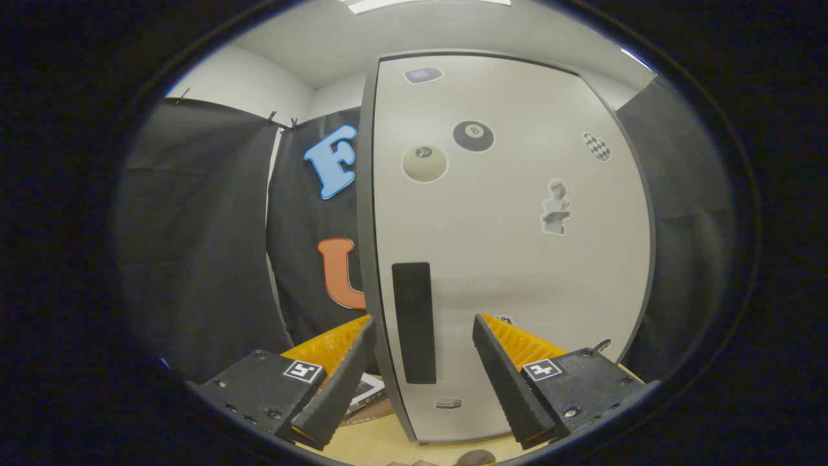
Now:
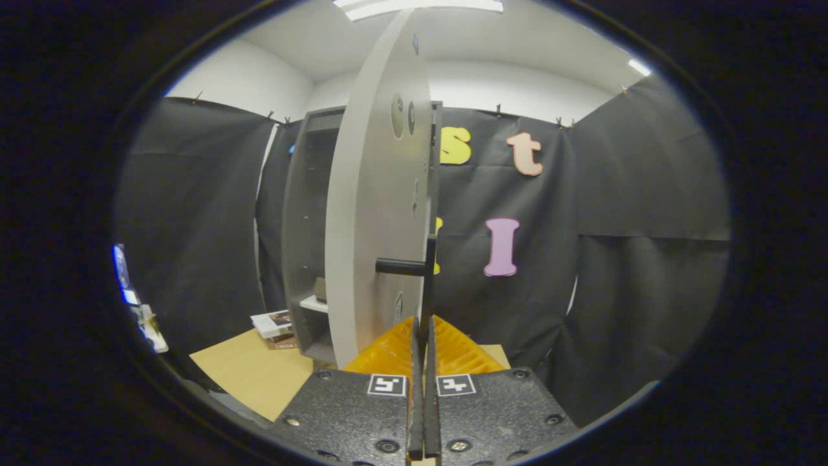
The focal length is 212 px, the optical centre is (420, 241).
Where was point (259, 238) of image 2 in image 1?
[276, 267]
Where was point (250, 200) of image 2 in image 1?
[258, 227]
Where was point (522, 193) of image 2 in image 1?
hidden
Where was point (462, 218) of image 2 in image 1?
hidden
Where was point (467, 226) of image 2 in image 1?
hidden
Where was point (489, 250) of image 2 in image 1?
hidden
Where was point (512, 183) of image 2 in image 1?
hidden
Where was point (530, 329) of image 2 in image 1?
hidden
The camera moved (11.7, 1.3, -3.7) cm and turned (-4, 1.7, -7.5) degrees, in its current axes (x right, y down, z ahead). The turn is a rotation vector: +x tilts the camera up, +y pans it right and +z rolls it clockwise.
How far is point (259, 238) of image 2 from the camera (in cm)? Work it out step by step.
Same point in image 1: (276, 267)
Lens distortion: too large to triangulate
Depth by eye ≈ 102.6 cm
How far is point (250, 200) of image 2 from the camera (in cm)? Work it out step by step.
Same point in image 1: (258, 227)
Lens distortion: too large to triangulate
Depth by eye ≈ 94.4 cm
